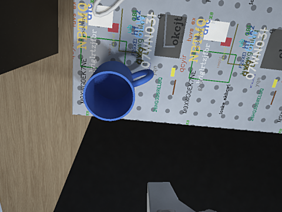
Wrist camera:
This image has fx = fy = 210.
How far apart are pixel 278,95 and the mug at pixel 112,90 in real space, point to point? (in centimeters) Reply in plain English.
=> The actual distance between pixel 278,95 and the mug at pixel 112,90 is close to 33 cm.
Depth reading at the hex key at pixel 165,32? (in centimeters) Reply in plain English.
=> Relative to the camera, the hex key at pixel 165,32 sits at a depth of 37 cm.
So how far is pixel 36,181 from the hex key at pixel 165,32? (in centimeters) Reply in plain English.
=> The Euclidean distance from pixel 36,181 to the hex key at pixel 165,32 measures 154 cm.
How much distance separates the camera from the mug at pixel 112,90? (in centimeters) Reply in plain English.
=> The mug at pixel 112,90 sits 40 cm from the camera.
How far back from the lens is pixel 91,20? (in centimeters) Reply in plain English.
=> The scene depth at pixel 91,20 is 36 cm.
